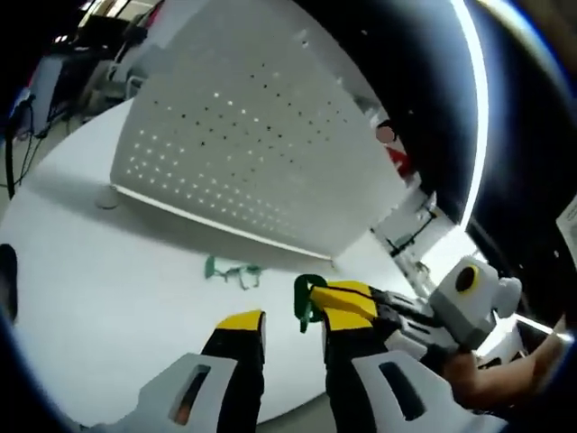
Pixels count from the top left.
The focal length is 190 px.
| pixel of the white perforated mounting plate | (261, 143) |
